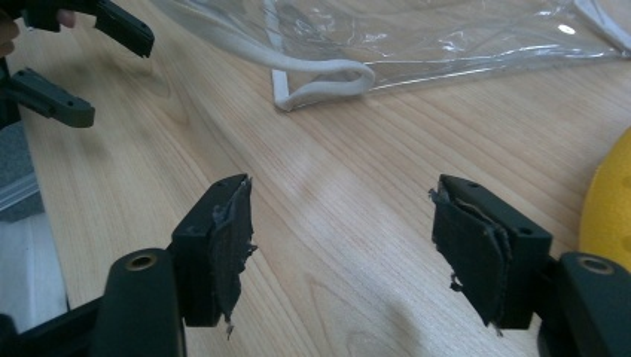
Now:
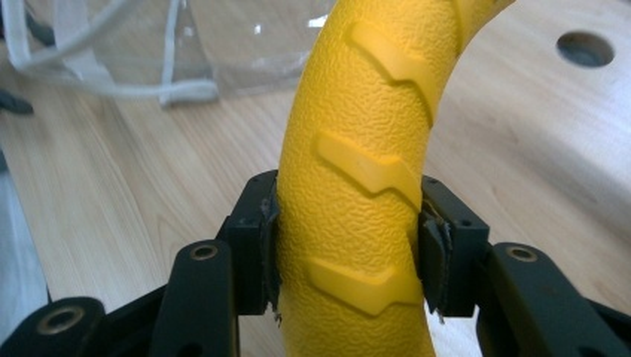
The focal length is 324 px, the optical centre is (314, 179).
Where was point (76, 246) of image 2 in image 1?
hidden
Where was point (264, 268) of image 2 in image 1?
on the gripper
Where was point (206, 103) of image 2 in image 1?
[343, 101]
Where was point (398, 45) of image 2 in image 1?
out of view
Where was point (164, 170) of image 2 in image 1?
[300, 197]
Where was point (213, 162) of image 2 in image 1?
[382, 183]
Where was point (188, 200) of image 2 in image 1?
[355, 245]
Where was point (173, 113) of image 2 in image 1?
[295, 117]
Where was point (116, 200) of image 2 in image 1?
hidden
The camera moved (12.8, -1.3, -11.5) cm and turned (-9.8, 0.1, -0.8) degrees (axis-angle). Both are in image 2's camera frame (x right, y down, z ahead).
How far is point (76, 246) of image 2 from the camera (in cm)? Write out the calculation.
Same point in image 1: hidden, so can't triangulate
Depth ≈ 26.9 cm
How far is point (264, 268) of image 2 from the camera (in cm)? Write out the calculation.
Same point in image 1: it moves with the camera, so can't triangulate
Depth ≈ 7.5 cm
